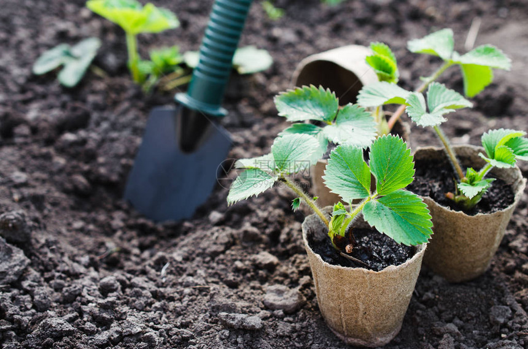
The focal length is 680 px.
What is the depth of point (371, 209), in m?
0.41
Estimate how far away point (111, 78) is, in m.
0.71
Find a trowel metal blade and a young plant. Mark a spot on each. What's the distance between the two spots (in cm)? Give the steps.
Trowel metal blade: pixel (174, 169), depth: about 62.9 cm
Young plant: pixel (347, 185), depth: about 41.6 cm
Difference in the image plane: about 13.5 cm
Depth difference = 62.9 - 41.6 = 21.3 cm
Straight-line distance = sqrt(difference in the image plane^2 + depth difference^2) = sqrt(13.5^2 + 21.3^2) = 25.2 cm
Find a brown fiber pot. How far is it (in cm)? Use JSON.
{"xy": [361, 293], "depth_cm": 42.3}
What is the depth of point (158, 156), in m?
0.63
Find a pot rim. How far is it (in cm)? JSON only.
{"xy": [360, 268], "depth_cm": 41.2}
